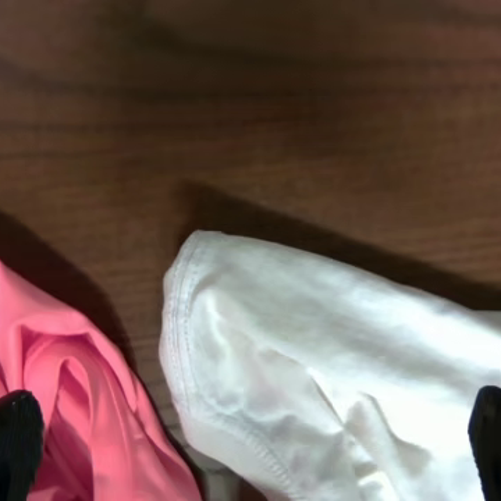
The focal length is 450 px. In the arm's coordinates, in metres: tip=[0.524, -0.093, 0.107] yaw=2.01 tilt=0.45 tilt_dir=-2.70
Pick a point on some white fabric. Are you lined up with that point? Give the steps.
White fabric: pixel (329, 363)
Spot straight below the gripper: (244, 337)
Gap right in the image ≈ 0.033 m
Gap up in the image ≈ -0.010 m
Image right, in the arm's axes = (cos(yaw), sin(yaw)) = (cos(2.01), sin(2.01)) = (-0.425, 0.905)
Image up, in the arm's axes = (-sin(yaw), cos(yaw)) = (-0.905, -0.425)
Move = gap right × image right + gap up × image up = 0.033 × (-0.425, 0.905) + (-0.010) × (-0.905, -0.425) = (-0.005, 0.034) m
Target = tip + move = (0.524, -0.093) + (-0.005, 0.034) = (0.519, -0.059) m
Distance to move = √((-0.005)² + 0.034²) = 0.034 m
Lined up (within 0.02 m)? 0.034 ≥ 0.02, so no
